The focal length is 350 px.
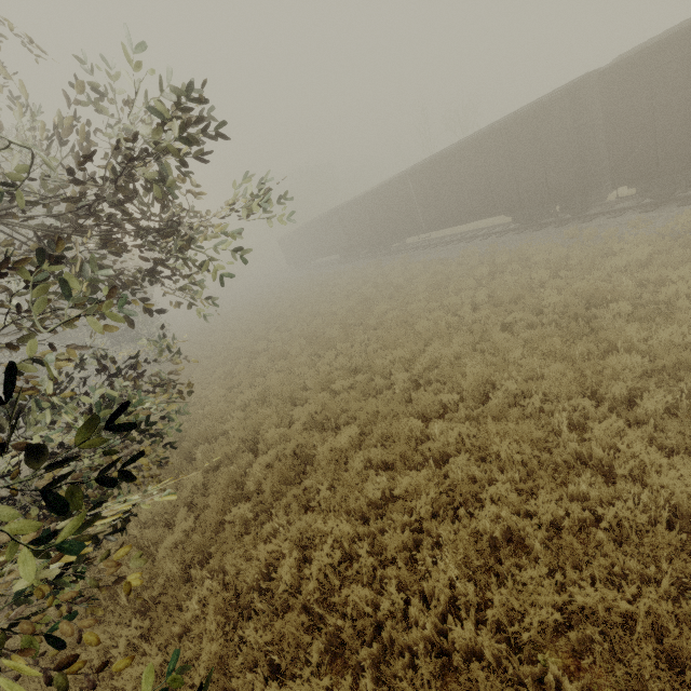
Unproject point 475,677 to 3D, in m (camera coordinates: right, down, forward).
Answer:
(1.22, 3.12, 3.24)

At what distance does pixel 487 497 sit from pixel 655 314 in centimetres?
588

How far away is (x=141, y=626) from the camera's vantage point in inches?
217

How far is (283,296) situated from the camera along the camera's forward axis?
30.0 meters

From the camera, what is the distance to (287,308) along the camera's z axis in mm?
25172

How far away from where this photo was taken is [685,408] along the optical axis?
16.8 feet

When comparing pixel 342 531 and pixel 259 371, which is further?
pixel 259 371

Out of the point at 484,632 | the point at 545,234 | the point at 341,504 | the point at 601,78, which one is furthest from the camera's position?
the point at 545,234

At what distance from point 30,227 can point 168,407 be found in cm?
369

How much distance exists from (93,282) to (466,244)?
19091mm

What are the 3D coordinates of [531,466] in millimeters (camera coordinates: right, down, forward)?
(2809, 1832, 5211)

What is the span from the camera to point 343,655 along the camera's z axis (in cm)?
416

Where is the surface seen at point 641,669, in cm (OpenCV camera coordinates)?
(244, 267, 285)

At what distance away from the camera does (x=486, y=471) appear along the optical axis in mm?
5523

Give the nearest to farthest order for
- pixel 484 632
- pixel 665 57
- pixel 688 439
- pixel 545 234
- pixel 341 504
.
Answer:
pixel 484 632
pixel 688 439
pixel 341 504
pixel 665 57
pixel 545 234

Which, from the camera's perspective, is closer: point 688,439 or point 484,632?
point 484,632

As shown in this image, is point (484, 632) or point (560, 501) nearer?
point (484, 632)

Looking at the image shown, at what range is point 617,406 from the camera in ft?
19.0

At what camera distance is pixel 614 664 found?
3.21 meters

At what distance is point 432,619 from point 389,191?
22.5m

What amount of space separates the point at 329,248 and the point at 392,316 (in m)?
21.8
